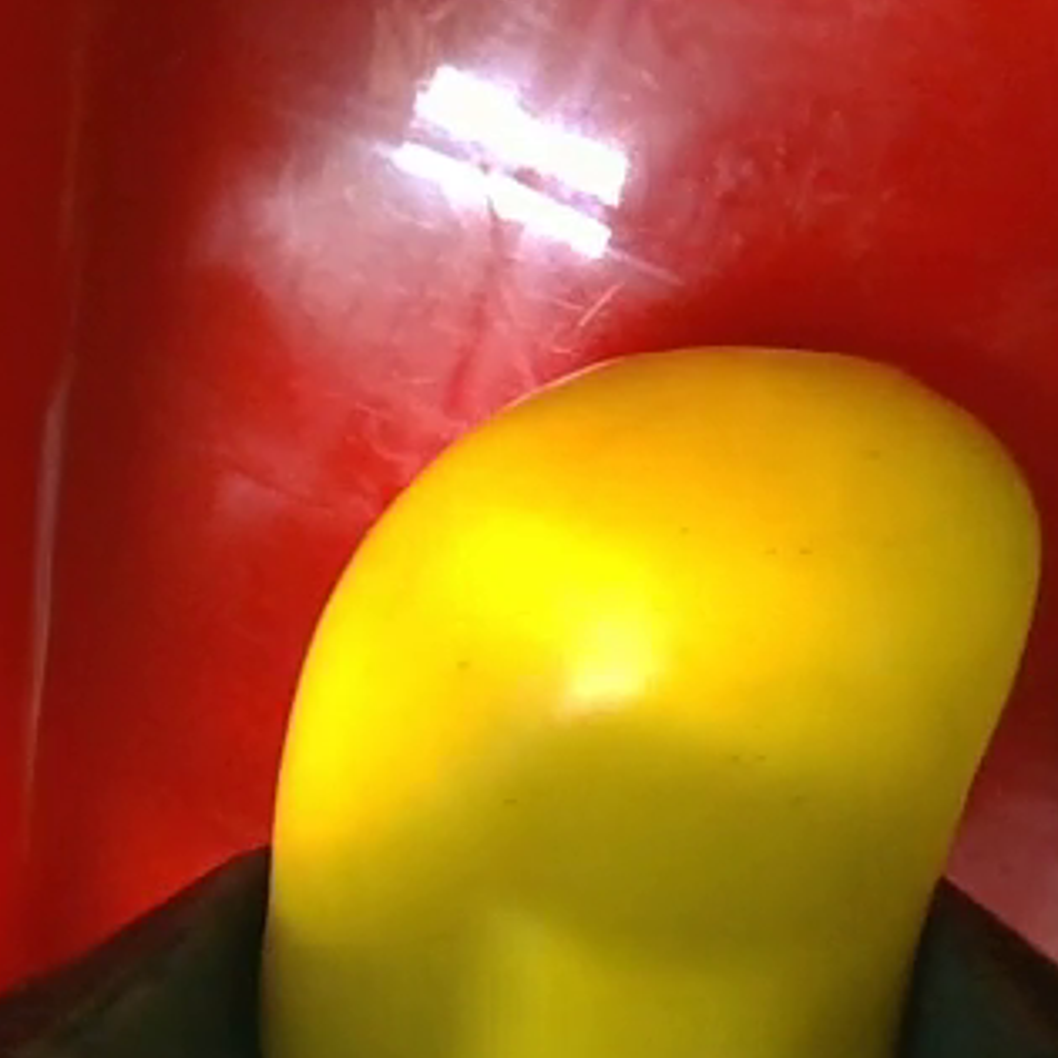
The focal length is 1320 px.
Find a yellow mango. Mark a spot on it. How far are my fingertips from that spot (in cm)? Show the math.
Where the fingertips would meet: at (576, 886), depth ≈ 14.9 cm
Yellow mango: at (633, 834), depth ≈ 10.3 cm
Ahead = object depth − fingertip depth = 10.3 − 14.9 = -4.6 cm
Right of the fingertips ≈ 0.6 cm
Down from the fingertips ≈ -1.0 cm
Total distance = √(ahead² + right² + down²) = √((-4.6)² + 0.6² + (-1.0)²) = 4.7 cm
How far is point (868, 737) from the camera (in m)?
0.10
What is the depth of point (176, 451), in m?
0.15
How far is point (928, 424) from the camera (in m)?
0.11
